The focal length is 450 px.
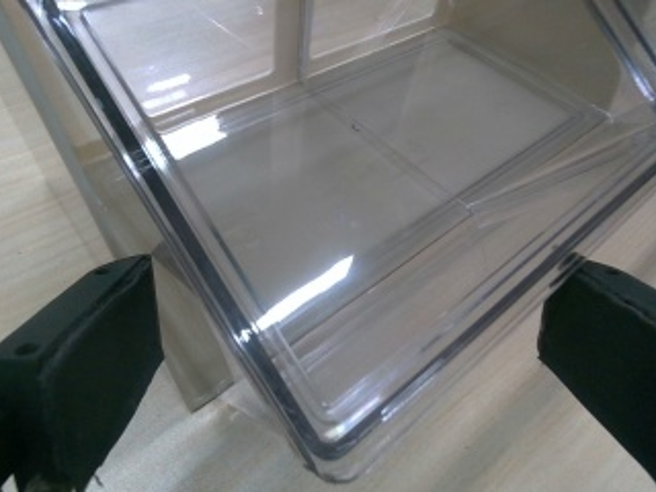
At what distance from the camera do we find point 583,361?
0.09 m

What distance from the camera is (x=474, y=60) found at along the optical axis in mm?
275

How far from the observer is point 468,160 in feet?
0.71

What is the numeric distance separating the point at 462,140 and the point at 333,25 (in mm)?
124

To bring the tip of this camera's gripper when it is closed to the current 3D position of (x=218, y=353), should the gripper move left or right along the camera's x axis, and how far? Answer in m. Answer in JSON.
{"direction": "left", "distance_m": 0.040}

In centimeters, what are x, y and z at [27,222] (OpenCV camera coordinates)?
(-12.1, -0.9, 17.1)

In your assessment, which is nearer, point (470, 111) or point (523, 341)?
point (523, 341)

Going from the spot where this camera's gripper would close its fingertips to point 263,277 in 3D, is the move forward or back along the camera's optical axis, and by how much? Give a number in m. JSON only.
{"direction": "forward", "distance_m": 0.052}

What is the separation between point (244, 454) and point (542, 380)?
103mm

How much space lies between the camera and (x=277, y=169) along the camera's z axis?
0.659ft

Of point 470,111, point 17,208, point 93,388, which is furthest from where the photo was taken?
point 470,111

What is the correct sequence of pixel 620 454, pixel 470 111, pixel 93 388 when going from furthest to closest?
1. pixel 470 111
2. pixel 620 454
3. pixel 93 388

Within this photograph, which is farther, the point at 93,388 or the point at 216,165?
the point at 216,165

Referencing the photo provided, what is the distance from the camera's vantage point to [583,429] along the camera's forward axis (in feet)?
0.48

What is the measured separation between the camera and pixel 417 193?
0.20 metres

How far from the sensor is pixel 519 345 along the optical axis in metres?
0.16

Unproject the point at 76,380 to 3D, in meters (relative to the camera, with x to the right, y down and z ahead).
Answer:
(-0.037, 0.020, 0.063)

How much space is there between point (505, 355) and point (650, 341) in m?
0.09

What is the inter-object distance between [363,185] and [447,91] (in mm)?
94

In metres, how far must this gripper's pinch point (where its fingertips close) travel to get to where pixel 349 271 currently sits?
0.06

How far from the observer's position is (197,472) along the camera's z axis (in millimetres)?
126

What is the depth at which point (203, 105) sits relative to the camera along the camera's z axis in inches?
8.75

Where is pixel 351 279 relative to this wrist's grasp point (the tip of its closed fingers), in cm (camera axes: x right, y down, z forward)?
(0.5, 0.5, 5.6)

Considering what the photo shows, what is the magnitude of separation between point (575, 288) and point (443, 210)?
115mm

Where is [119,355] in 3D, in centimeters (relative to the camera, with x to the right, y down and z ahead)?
(-3.7, 1.9, 7.6)

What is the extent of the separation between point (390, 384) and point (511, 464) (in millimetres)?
97

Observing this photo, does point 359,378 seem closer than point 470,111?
Yes
